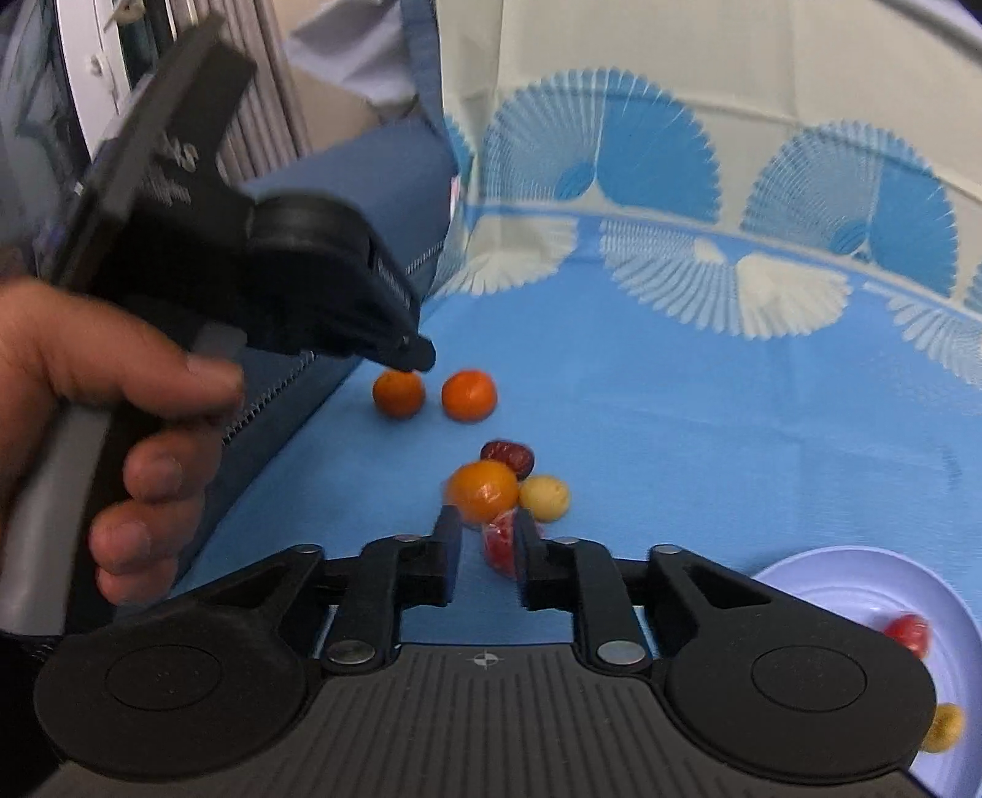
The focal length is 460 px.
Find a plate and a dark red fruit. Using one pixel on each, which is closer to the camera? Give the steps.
Plate: pixel (860, 591), depth: about 16.8 cm
Dark red fruit: pixel (509, 453), depth: about 27.4 cm
Compare the depths: 16.8 < 27.4
Closer: plate
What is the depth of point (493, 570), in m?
0.235
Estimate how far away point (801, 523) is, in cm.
21.8
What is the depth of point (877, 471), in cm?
22.3
